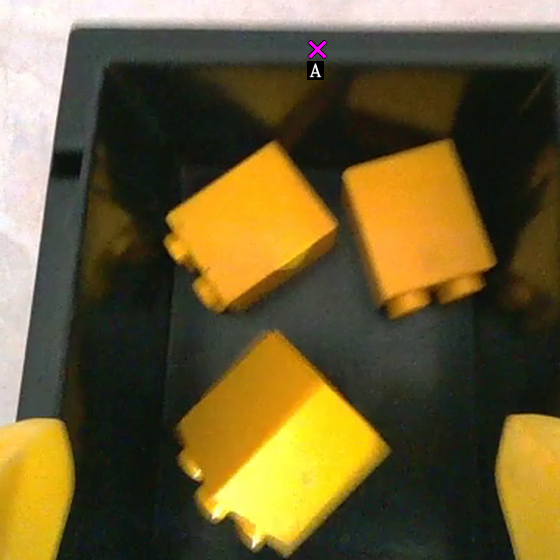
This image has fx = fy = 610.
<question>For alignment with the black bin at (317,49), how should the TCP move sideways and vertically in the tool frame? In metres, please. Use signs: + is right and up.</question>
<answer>[0.008, 0.046]</answer>
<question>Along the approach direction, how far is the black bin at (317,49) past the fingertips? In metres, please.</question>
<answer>0.073</answer>
